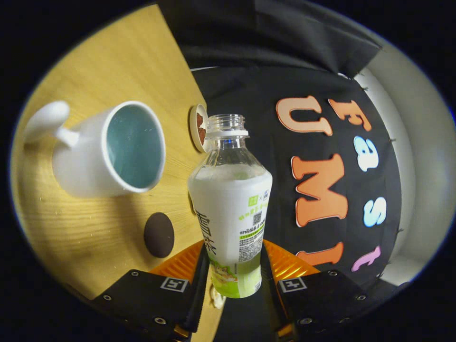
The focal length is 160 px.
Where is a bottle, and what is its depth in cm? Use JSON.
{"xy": [230, 179], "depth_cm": 8.2}
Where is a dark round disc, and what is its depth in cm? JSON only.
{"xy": [158, 233], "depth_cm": 19.2}
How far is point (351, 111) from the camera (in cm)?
61.6
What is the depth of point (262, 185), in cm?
8.7
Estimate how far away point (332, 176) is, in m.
0.55
